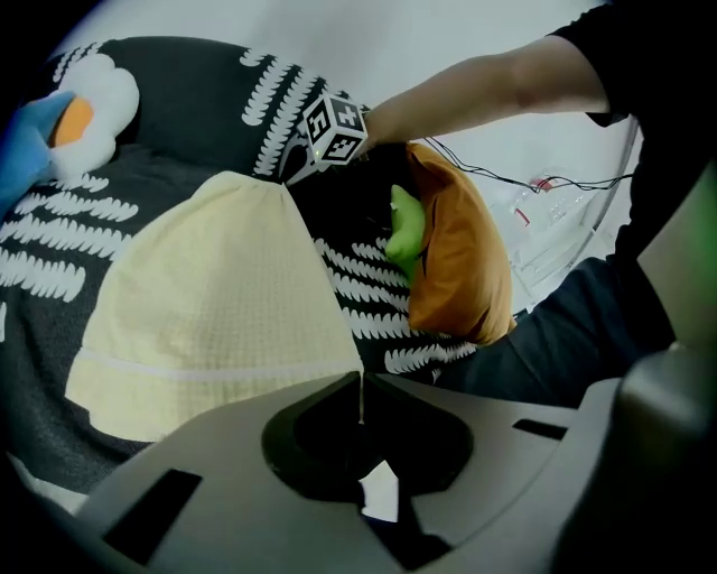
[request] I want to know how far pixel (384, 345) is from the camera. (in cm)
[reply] about 25.5cm
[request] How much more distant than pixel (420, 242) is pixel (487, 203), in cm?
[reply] about 39.3cm
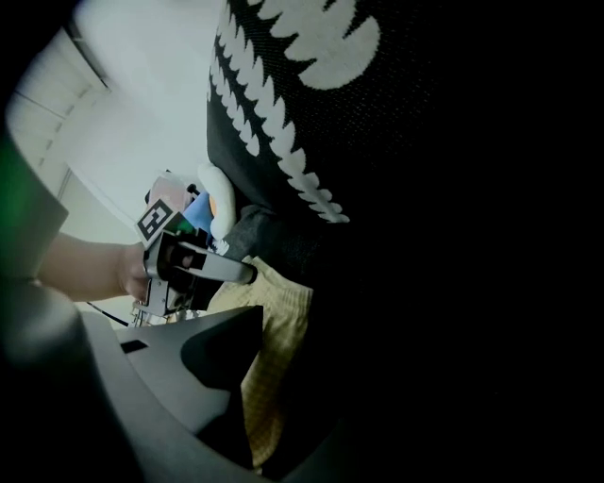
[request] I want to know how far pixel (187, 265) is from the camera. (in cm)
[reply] about 13.9cm
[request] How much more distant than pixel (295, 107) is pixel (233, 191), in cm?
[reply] about 32.9cm
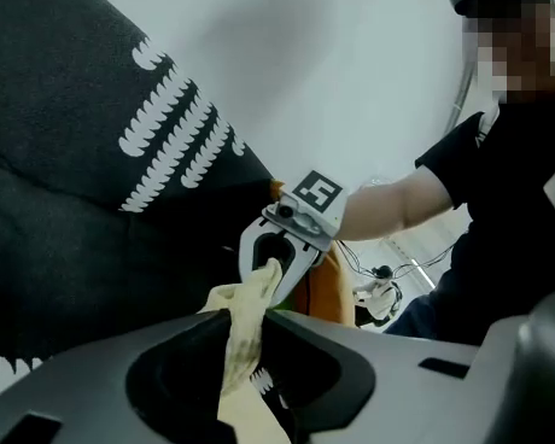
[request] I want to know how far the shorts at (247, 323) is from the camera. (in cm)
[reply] about 10.0cm
